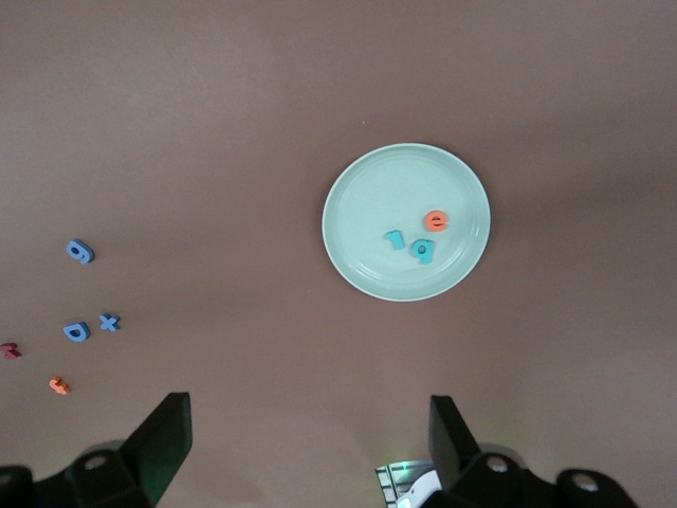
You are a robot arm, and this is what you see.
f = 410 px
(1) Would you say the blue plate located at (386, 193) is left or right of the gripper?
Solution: right
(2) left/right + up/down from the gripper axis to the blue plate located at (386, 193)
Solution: right: 0.07m; up: 0.10m
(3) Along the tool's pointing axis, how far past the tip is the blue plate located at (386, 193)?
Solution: approx. 0.34m
